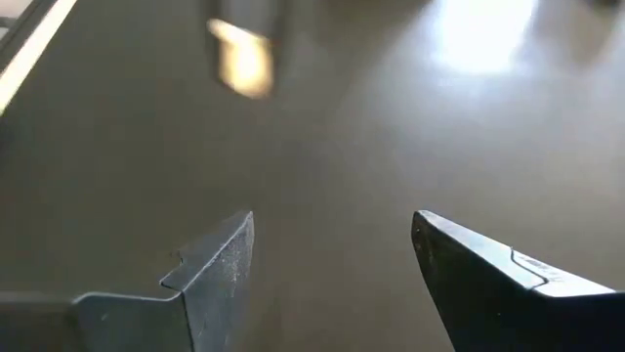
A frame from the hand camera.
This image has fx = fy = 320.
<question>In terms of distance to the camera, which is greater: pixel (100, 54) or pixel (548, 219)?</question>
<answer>Pixel (100, 54)</answer>
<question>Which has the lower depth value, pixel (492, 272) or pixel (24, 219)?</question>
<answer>Pixel (492, 272)</answer>
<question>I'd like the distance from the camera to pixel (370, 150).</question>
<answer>0.258 m</answer>
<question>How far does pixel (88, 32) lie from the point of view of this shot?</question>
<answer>0.292 m</answer>
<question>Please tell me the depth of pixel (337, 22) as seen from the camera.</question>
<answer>0.337 m</answer>
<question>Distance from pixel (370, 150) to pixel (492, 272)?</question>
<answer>0.195 m</answer>
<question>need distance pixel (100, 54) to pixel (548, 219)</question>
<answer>0.400 m</answer>
